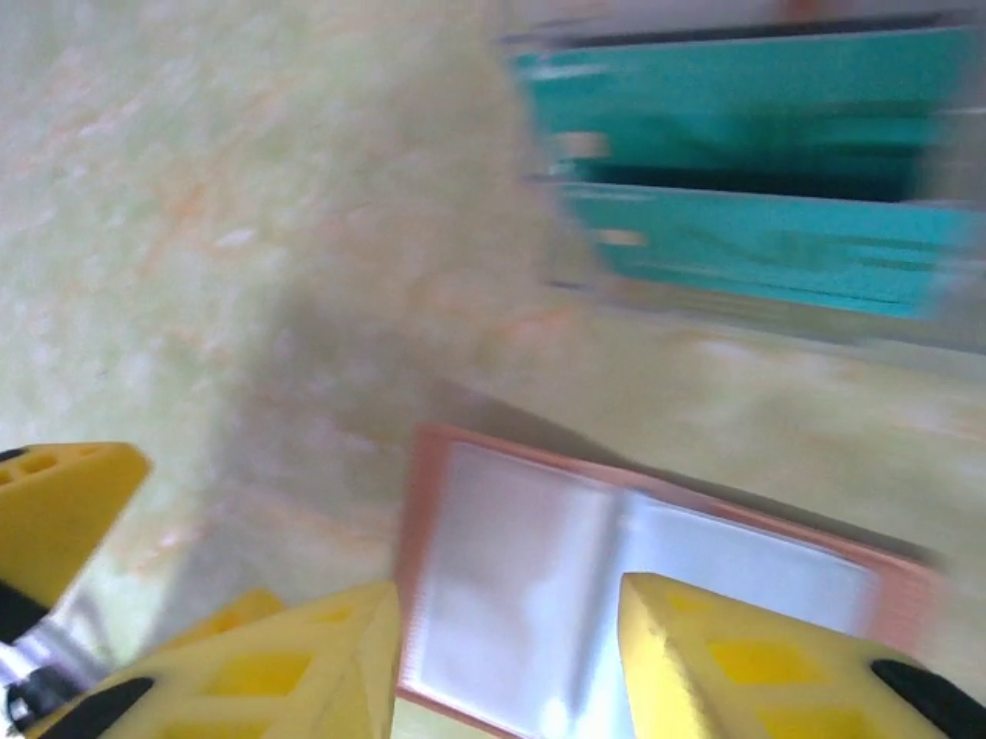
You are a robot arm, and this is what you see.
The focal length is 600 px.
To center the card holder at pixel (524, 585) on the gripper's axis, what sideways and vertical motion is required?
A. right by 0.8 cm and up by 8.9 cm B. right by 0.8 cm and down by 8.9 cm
B. right by 0.8 cm and down by 8.9 cm
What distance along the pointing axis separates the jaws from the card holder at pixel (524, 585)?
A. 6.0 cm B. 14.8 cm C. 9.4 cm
C. 9.4 cm
